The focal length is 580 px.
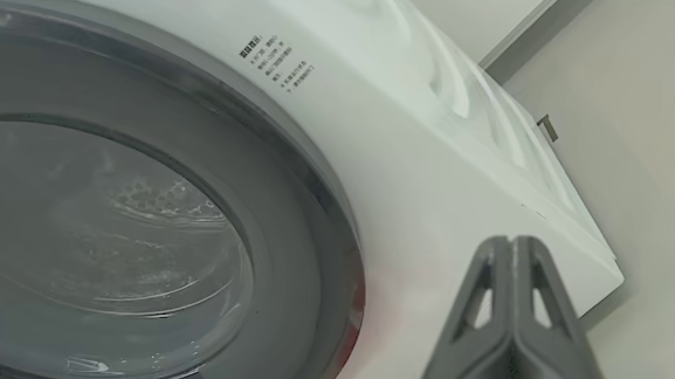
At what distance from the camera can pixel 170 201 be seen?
0.528 m

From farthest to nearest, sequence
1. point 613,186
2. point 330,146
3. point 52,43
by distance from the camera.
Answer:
1. point 613,186
2. point 330,146
3. point 52,43

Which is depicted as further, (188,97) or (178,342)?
(178,342)

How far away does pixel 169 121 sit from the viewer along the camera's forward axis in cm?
40.8

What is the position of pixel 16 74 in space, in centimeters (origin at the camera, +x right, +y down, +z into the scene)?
(-18.6, -6.8, 39.8)

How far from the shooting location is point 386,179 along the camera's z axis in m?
0.468

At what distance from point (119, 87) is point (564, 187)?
0.462 m

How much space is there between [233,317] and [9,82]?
0.864 feet

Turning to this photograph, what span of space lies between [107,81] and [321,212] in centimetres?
15.5

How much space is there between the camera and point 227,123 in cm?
39.9

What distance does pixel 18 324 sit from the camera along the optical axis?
60.0cm

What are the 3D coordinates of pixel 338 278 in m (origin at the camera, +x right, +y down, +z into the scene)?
(0.001, 0.071, 0.470)

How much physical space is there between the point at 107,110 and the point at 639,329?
49.5 centimetres

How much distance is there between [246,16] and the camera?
40.1cm

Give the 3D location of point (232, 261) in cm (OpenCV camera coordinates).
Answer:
(-9.1, 6.5, 55.4)

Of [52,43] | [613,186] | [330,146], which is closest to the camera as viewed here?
[52,43]

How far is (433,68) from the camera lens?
58.5 cm

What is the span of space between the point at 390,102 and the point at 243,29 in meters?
0.109

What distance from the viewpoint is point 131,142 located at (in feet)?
1.419

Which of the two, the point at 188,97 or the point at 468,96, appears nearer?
the point at 188,97

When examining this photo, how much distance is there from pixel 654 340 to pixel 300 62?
16.30 inches

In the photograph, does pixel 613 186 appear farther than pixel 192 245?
Yes

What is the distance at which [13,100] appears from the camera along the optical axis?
0.418 meters
